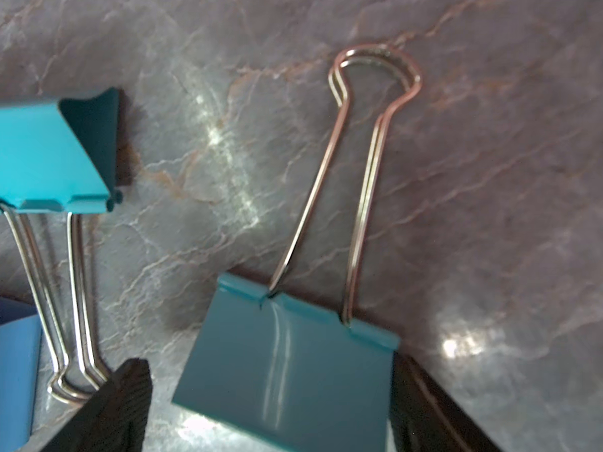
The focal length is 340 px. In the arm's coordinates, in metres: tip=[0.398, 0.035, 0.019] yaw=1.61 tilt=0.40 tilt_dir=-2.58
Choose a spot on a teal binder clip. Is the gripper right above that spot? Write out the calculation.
Teal binder clip: pixel (283, 401)
Spot straight below the gripper: (265, 381)
Error right in the image ≈ 0.007 m
Error up in the image ≈ 0.004 m
Image right, in the arm's axes = (cos(yaw), sin(yaw)) = (cos(1.61), sin(1.61)) = (-0.039, 0.999)
Image up, in the arm's axes = (-sin(yaw), cos(yaw)) = (-0.999, -0.039)
Move = error right × image right + error up × image up = 0.007 × (-0.039, 0.999) + 0.004 × (-0.999, -0.039) = (-0.004, 0.007) m
Goal = tip + move = (0.398, 0.035) + (-0.004, 0.007) = (0.394, 0.042) m
Distance to move = √((-0.004)² + 0.007²) = 0.008 m
Lined up (within 0.02 m)? 0.008 < 0.02, so yes
